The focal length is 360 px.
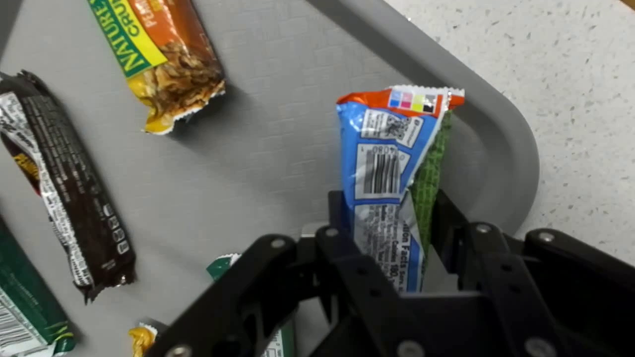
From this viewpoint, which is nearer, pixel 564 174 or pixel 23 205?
pixel 564 174

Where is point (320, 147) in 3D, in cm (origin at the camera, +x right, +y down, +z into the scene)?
(0.0, -1.6, 20.4)

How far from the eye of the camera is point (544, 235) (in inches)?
4.80

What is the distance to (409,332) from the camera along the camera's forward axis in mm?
73

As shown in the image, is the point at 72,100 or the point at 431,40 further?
the point at 72,100

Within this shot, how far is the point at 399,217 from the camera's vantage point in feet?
0.481

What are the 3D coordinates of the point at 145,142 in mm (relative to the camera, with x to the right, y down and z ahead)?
(-103, -19, 211)

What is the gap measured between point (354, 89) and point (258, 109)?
0.054 meters

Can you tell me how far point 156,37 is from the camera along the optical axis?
0.546 ft

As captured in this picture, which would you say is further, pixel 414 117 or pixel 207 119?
pixel 207 119

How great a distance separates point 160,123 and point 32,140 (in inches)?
2.87

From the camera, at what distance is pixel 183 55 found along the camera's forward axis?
169 mm

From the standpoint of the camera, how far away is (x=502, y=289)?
86 mm

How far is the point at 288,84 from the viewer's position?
19.5cm

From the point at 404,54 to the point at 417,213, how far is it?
3.08 inches

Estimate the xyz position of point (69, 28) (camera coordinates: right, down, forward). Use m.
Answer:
(-0.135, -0.079, 0.194)

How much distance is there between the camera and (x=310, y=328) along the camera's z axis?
24.6 cm

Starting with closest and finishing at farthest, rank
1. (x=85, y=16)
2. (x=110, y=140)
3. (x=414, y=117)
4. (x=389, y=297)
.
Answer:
1. (x=389, y=297)
2. (x=414, y=117)
3. (x=85, y=16)
4. (x=110, y=140)

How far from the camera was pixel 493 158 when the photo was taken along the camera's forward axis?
0.196 meters

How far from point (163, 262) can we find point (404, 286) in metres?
0.161

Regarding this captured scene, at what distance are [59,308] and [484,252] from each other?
0.283 m

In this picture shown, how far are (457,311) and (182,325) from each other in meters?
0.066

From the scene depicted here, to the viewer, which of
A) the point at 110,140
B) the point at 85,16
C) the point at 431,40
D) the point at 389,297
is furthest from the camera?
the point at 110,140
